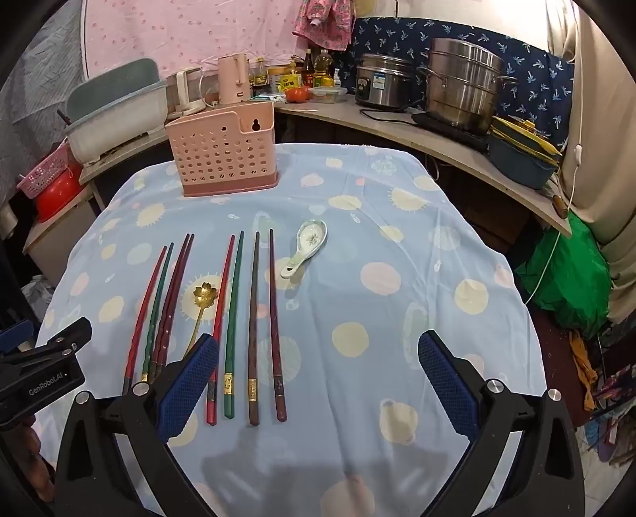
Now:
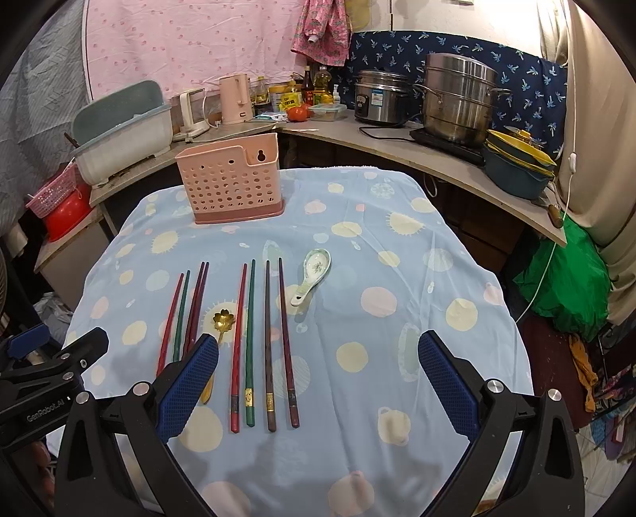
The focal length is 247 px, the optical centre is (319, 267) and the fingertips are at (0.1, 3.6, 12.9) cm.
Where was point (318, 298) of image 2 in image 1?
[312, 272]
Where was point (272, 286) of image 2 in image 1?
[261, 258]
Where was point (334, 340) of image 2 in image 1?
[329, 319]
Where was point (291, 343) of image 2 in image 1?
[280, 322]
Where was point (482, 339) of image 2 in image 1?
[495, 324]
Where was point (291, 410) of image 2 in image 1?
[278, 400]
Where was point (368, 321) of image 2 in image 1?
[369, 299]
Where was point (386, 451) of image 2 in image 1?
[389, 451]
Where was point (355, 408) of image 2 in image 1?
[353, 400]
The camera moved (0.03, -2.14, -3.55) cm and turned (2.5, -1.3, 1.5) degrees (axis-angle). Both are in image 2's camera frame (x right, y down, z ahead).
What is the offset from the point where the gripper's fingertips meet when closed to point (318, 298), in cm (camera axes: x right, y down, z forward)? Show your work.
Same point in image 1: (312, 272)
Lens distortion: small
Without the rotation = (312, 272) rotated by (-2.5, 1.3, -1.5) degrees = (318, 283)
Shift in y = 283 − 298 = -15 px
Pixels from centre = 283 − 267 = 16 px
Depth = (focal length × move down − pixels from centre × move ahead) / shift = (247 × (-2.14) − 16 × (-3.55)) / (-15) = (-528.58 − (-56.8)) / (-15) = -471.78 / (-15) = 31.5 cm
Right of the camera = (x − centre x) × depth / focal length = (318 − 319) × 31.5 / 247 = -0.1 cm
Down from the camera = (y − centre y) × depth / focal length = (298 − 267) × 31.5 / 247 = 4.0 cm
From the fingertips = (right, down, depth) − fingertips = (-0.1, 4.0, 31.5) − (0.1, 3.6, 12.9) = (-0.2, 0.4, 18.6) cm
Would the fingertips close on that exact spot? no
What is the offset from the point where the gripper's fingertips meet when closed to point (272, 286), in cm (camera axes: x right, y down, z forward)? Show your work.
Same point in image 1: (261, 258)
Lens distortion: small
Without the rotation = (261, 258) rotated by (-2.5, 1.3, -1.5) degrees = (267, 270)
Shift in y = 270 − 286 = -16 px
Pixels from centre = 270 − 267 = 3 px
Depth = (focal length × move down − pixels from centre × move ahead) / shift = (247 × (-2.14) − 3 × (-3.55)) / (-16) = (-528.58 − (-10.65)) / (-16) = -517.93 / (-16) = 32.4 cm
Right of the camera = (x − centre x) × depth / focal length = (272 − 319) × 32.4 / 247 = -6.2 cm
Down from the camera = (y − centre y) × depth / focal length = (286 − 267) × 32.4 / 247 = 2.5 cm
From the fingertips = (right, down, depth) − fingertips = (-6.2, 2.5, 32.4) − (0.1, 3.6, 12.9) = (-6.3, -1.1, 19.5) cm
Would the fingertips close on that exact spot? no
